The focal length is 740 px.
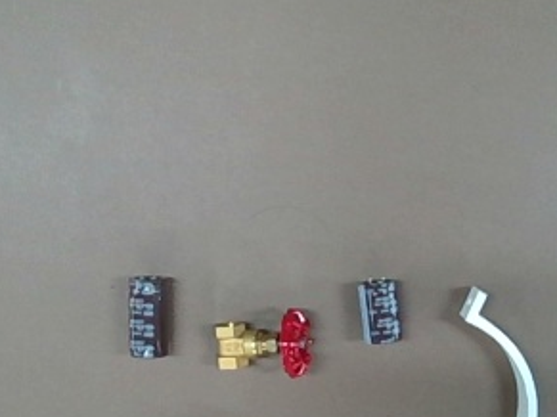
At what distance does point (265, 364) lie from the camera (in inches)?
23.08

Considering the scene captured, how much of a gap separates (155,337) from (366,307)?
0.161 meters

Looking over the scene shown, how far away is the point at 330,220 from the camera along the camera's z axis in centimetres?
58.5

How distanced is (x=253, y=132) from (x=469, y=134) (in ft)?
0.550

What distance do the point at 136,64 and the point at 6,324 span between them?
23.3cm

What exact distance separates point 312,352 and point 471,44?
269 millimetres

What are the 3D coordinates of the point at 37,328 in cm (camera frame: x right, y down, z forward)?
(-19.5, 9.7, 59.0)

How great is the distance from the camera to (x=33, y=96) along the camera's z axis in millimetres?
589

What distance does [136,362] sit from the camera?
588 mm

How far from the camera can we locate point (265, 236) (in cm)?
58.6

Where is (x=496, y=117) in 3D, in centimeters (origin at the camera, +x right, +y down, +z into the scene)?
(16.8, -6.9, 58.1)

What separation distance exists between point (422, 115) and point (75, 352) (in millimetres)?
333

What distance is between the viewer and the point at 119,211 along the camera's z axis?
58.8cm

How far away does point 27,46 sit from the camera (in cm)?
58.9

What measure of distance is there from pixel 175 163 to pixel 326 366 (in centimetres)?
20.0

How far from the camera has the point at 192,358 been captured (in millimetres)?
587

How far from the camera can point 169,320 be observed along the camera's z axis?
0.587 metres

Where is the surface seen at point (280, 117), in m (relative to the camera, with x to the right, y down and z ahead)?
(0.001, -0.070, 0.585)
